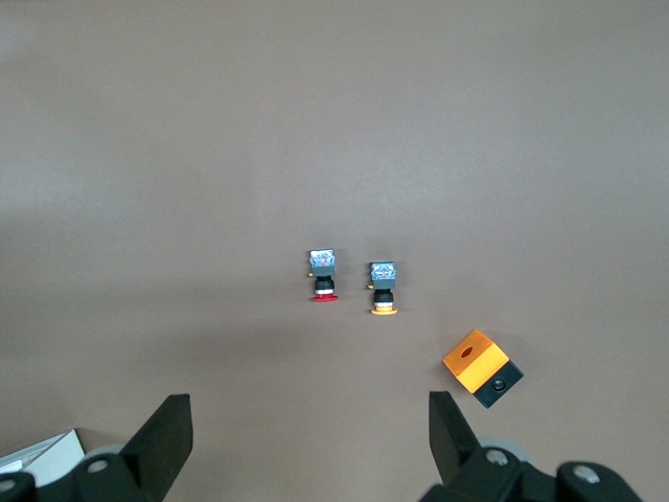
I'd like the distance from the camera to the yellow-capped button near (384, 284). Answer: ~590 millimetres
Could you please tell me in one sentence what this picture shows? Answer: Two small push buttons, one with a red cap and one with a yellow cap, lie on a plain greyish surface near an orange and black block, with black gripper fingers at the bottom edge.
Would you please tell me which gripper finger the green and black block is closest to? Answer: The right one, but the block is orange and black.
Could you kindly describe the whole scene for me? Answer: A plain greyish surface fills most of the view, with two small push buttons near the middle, one red-capped and one yellow-capped. An orange and black block lies to their lower right, close to the right gripper finger. Two black gripper fingers reach in from the bottom, and part of a white object shows in the lower left corner.
what is distance of the spot at (324, 347) to the camera Answer: ~626 millimetres
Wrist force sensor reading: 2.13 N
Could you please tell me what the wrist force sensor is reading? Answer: The wrist force sensor is reading 2.13 N.
Say the depth of the orange box near (482, 365). Answer: ~557 millimetres
Tell me if the red-capped button near (325, 275) is nearer to the camera than 300 millimetres. Return a boolean. Answer: False
